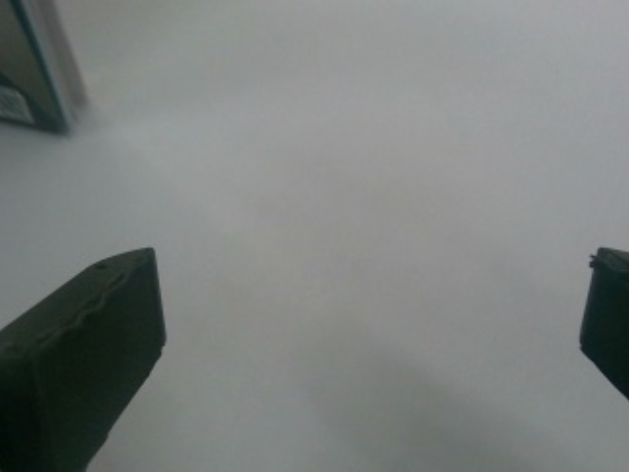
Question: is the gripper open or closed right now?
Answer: it's open, with a wide gap between the two fingers.

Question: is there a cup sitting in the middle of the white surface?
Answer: no, the middle is empty.

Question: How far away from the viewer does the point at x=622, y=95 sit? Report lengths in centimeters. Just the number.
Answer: 21.2

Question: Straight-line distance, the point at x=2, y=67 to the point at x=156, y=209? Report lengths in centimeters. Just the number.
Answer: 8.9

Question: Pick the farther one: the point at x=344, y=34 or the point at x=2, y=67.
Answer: point at x=344, y=34

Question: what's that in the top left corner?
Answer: it's the blurry corner of something that looks like a book or a box, with a dark teal edge and a pale label.

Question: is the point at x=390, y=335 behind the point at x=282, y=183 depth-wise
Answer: No.

